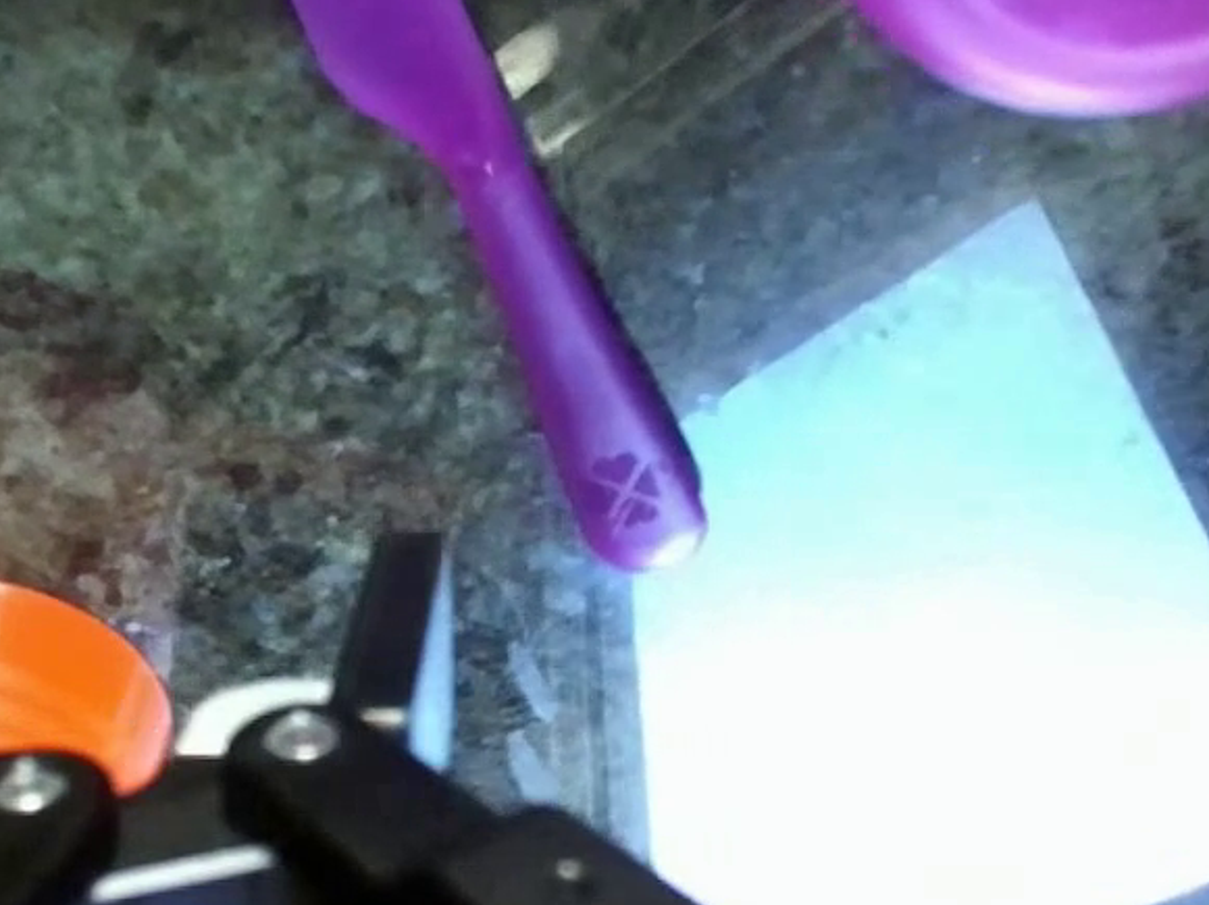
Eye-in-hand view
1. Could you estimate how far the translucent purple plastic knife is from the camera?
214 millimetres
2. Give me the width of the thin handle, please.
17 millimetres
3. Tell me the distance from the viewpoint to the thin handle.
260 millimetres
